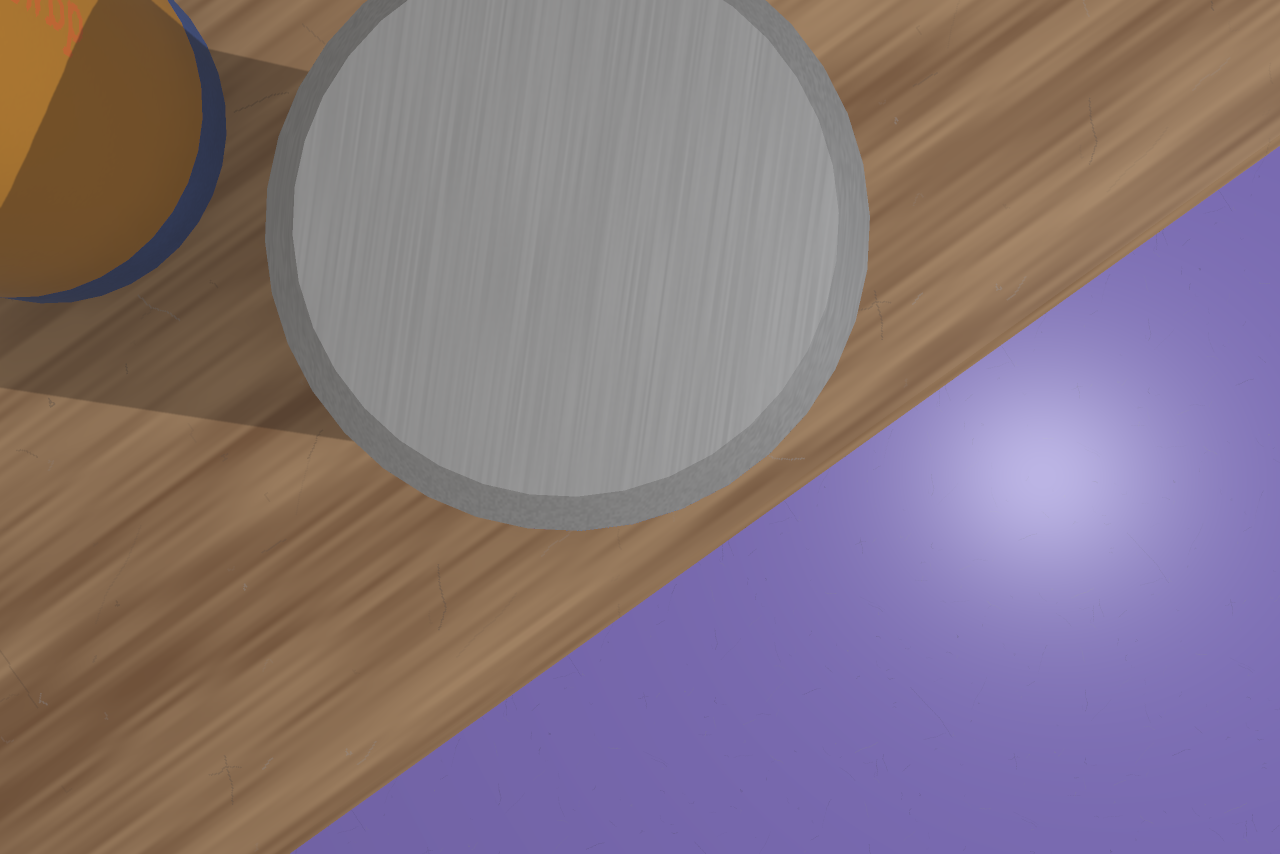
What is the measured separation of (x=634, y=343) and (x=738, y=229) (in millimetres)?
16

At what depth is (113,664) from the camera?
0.265m

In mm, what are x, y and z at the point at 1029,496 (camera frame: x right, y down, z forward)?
(338, 60, 1169)

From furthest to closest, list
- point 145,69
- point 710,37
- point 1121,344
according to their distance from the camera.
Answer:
point 1121,344 → point 145,69 → point 710,37

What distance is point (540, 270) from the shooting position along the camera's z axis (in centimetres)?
14.3

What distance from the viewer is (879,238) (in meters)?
0.265

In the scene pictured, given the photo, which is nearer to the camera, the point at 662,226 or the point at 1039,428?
the point at 662,226

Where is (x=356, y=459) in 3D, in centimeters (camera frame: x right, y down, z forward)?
(-5.6, 0.6, 26.5)

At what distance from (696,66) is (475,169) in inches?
1.02

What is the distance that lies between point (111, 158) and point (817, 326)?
5.11 inches

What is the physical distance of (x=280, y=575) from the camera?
26.5 cm

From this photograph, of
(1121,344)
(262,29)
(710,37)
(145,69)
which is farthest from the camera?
(1121,344)

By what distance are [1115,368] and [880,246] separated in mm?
974

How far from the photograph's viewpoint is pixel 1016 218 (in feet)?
0.869

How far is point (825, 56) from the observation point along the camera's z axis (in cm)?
26.4

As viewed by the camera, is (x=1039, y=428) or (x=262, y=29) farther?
(x=1039, y=428)

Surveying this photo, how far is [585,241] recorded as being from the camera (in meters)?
0.143

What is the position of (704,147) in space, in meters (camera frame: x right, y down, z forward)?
(0.007, -0.030, 0.143)

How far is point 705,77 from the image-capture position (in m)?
0.143

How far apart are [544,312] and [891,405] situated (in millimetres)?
137

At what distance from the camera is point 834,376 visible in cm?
26.5

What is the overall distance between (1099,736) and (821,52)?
1.037 m

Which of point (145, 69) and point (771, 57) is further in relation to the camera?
point (145, 69)
